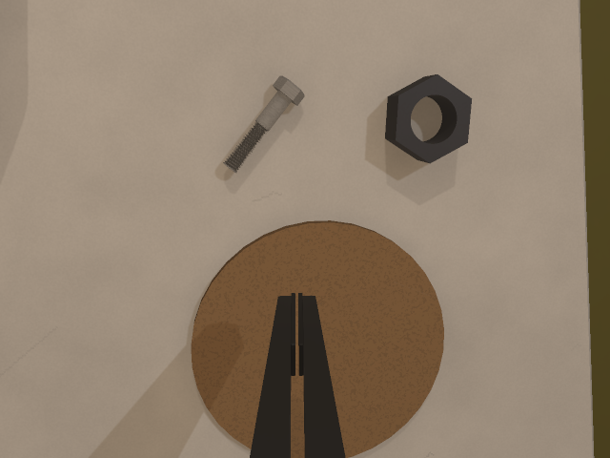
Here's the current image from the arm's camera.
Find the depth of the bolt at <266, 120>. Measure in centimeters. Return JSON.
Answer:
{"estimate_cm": 18.8}
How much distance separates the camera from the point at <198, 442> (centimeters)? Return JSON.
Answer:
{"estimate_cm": 21.6}
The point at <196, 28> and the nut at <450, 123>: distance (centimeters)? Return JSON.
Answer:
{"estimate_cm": 9.2}
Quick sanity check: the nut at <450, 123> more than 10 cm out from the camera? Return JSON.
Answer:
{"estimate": true}
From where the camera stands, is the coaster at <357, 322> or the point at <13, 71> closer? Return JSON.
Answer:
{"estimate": "point at <13, 71>"}
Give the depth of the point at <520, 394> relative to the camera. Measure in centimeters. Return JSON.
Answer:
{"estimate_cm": 23.1}
